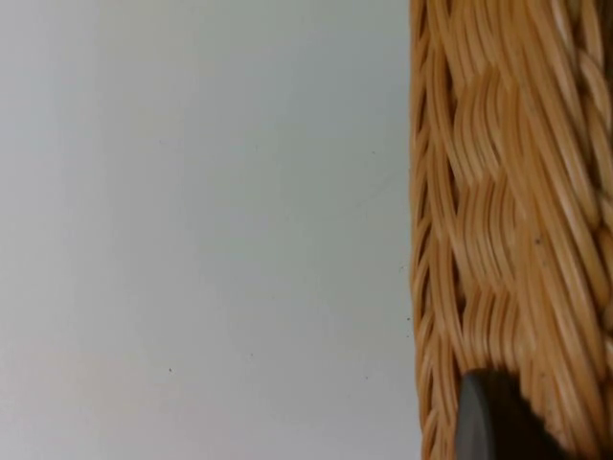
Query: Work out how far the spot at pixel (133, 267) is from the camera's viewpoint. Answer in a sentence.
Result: The camera sees the spot at pixel (133, 267) at a depth of 268 mm.
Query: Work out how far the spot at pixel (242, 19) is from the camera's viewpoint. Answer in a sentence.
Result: The camera sees the spot at pixel (242, 19) at a depth of 291 mm.
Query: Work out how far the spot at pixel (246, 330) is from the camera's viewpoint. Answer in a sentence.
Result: The camera sees the spot at pixel (246, 330) at a depth of 275 mm.
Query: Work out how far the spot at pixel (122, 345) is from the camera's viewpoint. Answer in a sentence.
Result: The camera sees the spot at pixel (122, 345) at a depth of 263 mm.
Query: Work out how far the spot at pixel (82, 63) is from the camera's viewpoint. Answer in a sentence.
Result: The camera sees the spot at pixel (82, 63) at a depth of 273 mm.
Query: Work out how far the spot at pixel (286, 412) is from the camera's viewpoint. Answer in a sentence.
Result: The camera sees the spot at pixel (286, 412) at a depth of 275 mm.
